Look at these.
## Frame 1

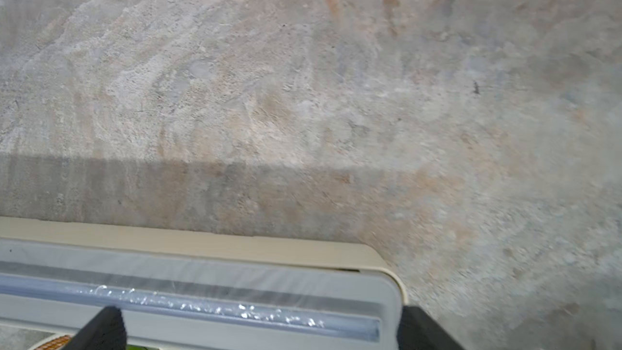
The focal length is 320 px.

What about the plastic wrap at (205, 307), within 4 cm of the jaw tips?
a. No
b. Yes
a.

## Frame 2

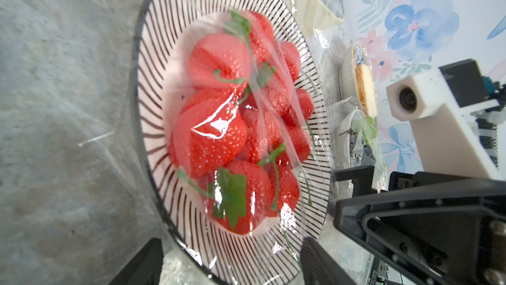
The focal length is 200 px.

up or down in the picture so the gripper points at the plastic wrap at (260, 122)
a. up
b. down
a.

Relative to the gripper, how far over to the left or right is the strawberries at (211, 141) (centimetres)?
left 1.1 cm

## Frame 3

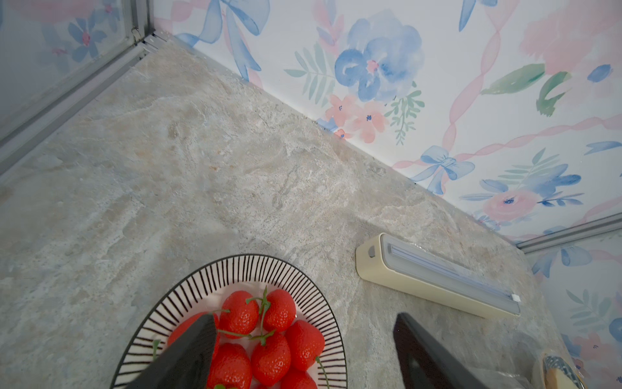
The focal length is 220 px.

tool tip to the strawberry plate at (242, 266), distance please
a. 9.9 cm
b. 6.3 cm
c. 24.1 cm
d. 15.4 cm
d.

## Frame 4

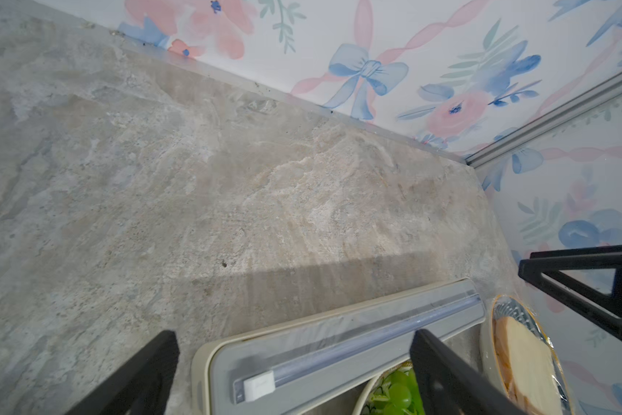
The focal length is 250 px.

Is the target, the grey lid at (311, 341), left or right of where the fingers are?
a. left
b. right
b.

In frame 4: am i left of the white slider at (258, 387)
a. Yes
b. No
b.

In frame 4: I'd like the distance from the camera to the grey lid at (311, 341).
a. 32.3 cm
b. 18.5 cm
b.

